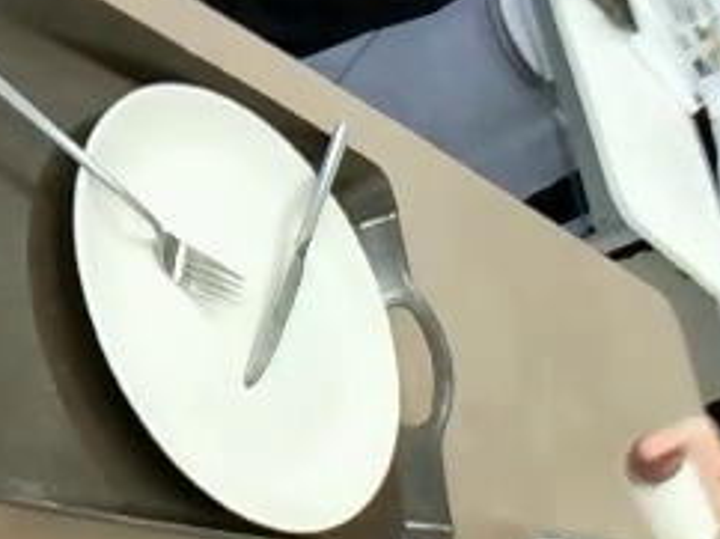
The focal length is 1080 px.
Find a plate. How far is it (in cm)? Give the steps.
Pixel: (293, 451)
Opposite edges: (137, 94), (336, 524)
Apparent size = √((336 − 137)² + (524 − 94)²) = 474 px
Real size ≈ 25.0 cm
Depth = focal length × real size ÷ apparent size = 1080 × 25.0 ÷ 474 = 57.0 cm
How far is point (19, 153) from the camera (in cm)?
51.7
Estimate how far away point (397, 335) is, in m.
0.725
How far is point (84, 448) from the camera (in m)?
0.481
